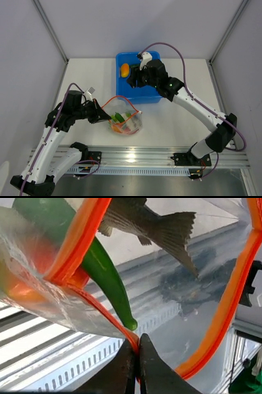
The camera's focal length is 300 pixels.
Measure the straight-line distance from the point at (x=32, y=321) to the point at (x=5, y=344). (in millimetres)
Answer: Approximately 42 mm.
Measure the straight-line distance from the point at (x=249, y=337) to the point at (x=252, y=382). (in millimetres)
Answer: Approximately 584 mm.
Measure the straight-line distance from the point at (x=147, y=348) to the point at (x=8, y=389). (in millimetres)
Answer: Approximately 313 mm.
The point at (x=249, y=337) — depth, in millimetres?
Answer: Approximately 940 mm.
